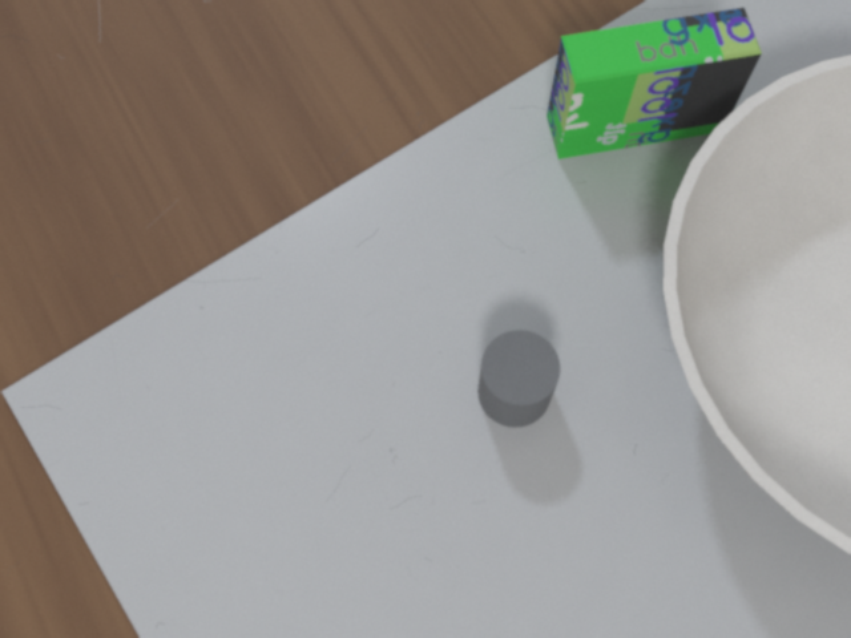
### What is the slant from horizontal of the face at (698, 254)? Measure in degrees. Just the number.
52

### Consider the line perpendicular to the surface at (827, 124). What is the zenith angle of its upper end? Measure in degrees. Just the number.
52

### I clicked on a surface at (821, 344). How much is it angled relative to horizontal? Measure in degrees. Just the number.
0

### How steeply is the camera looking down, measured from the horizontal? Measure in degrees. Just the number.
68

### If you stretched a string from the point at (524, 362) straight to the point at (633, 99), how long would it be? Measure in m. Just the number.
0.080

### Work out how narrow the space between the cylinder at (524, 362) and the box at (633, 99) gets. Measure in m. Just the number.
0.063

